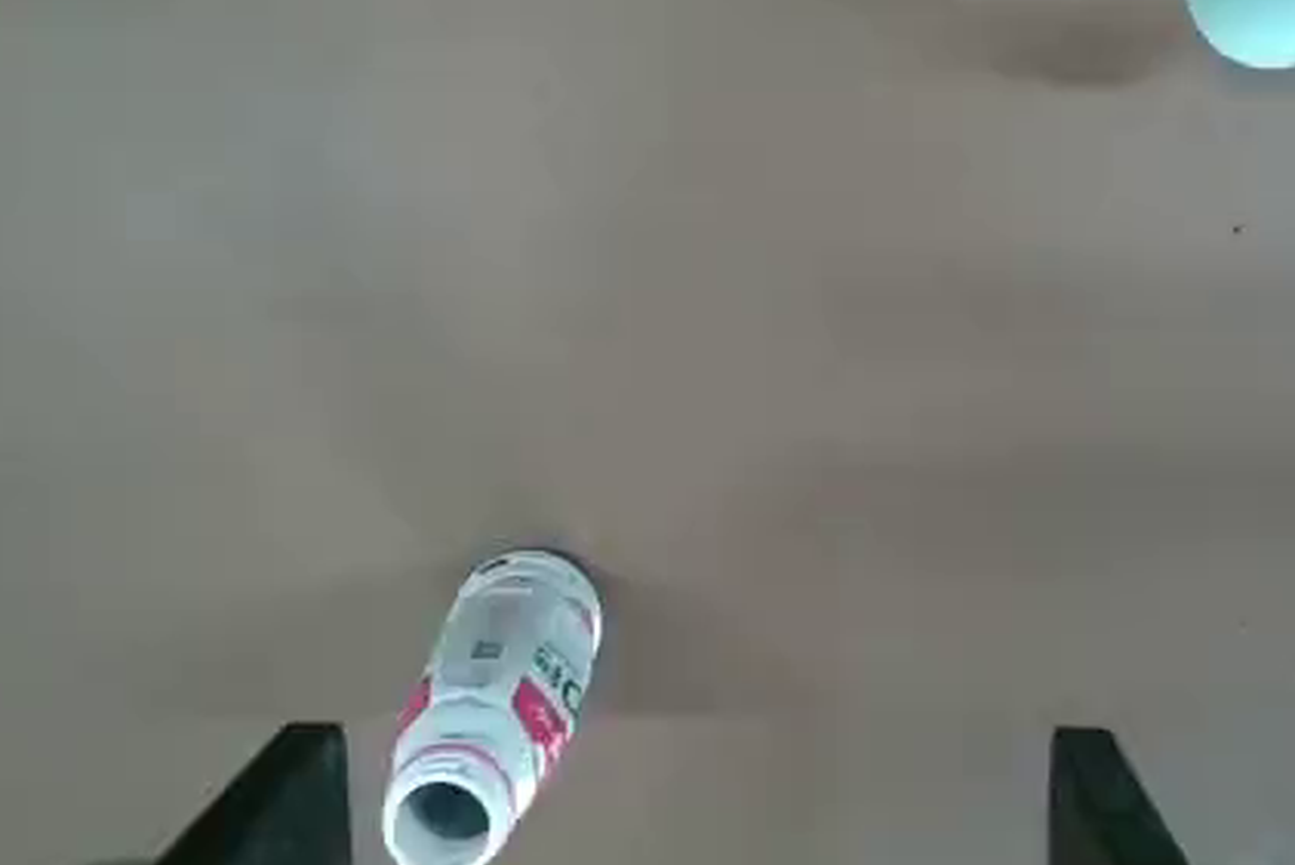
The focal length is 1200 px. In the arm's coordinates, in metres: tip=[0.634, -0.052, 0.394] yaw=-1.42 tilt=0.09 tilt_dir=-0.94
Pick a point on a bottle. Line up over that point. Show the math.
Bottle: at (493, 712)
Going straight down, the gripper lands at: (702, 392)
Gap right in the picture ≈ -0.070 m
Gap up in the picture ≈ -0.089 m
Picture right, in the arm's axes = (cos(yaw), sin(yaw)) = (cos(-1.42), sin(-1.42)) = (0.150, -0.989)
Picture up, in the arm's axes = (-sin(yaw), cos(yaw)) = (0.989, 0.150)
Move = gap right * picture right + gap up * picture up = -0.070 * (0.150, -0.989) + (-0.089) * (0.989, 0.150) = (-0.099, 0.056) m
New position = tip + move = (0.634, -0.052) + (-0.099, 0.056) = (0.535, 0.004) m
Length of the move = sqrt((-0.099)^2 + 0.056^2) = 0.114 m
Lined up before moving (within 0.02 m)? 0.114 >= 0.02, so no
